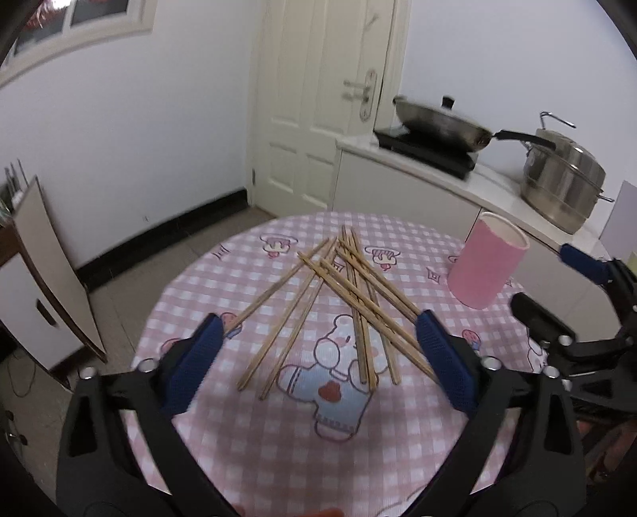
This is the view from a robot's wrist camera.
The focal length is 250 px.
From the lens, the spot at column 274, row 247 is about thirty-three centimetres away.
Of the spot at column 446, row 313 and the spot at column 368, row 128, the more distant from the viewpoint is the spot at column 368, row 128.
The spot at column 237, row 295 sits twenty-six centimetres from the camera.
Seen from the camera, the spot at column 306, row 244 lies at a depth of thirty-four centimetres.
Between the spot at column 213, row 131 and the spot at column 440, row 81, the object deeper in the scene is the spot at column 213, row 131.
